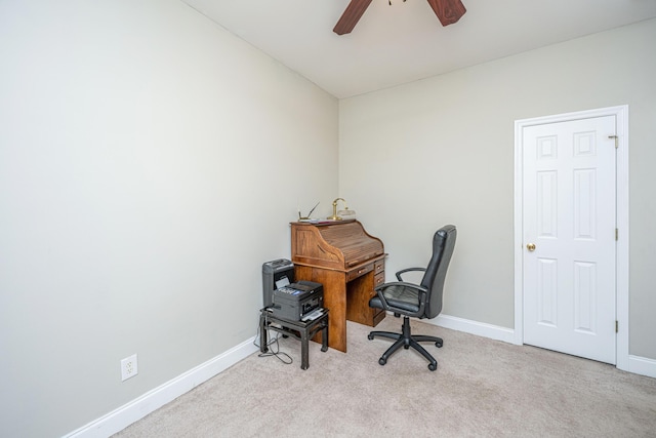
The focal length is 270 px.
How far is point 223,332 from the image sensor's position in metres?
2.18

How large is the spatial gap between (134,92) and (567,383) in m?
3.55

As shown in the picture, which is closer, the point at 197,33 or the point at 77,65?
the point at 77,65

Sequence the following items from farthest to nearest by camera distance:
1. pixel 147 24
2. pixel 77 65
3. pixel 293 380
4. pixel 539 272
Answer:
pixel 539 272
pixel 293 380
pixel 147 24
pixel 77 65

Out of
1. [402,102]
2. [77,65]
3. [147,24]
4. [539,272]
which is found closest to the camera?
[77,65]

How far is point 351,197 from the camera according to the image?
140 inches

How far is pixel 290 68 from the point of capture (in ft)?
9.15

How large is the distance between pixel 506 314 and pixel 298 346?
2.02 metres

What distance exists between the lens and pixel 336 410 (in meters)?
1.73

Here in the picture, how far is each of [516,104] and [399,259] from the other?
1.92m

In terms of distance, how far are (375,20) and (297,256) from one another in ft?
6.90

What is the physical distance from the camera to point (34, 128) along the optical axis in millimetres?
1287

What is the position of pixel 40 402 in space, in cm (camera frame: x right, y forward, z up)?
(-138, 131, -88)

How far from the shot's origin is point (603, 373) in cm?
211

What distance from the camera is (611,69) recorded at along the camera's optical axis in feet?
7.17

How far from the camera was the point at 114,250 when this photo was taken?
1561 millimetres

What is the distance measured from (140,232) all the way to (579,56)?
143 inches

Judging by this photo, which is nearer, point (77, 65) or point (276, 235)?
point (77, 65)

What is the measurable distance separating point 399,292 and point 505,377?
0.98 meters

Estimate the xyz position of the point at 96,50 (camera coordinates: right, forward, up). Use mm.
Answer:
(-1256, 1479, 914)

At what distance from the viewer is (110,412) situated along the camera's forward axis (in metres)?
1.54

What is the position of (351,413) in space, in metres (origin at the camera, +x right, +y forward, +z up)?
(0.14, 1.70, -1.22)

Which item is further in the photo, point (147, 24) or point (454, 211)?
point (454, 211)
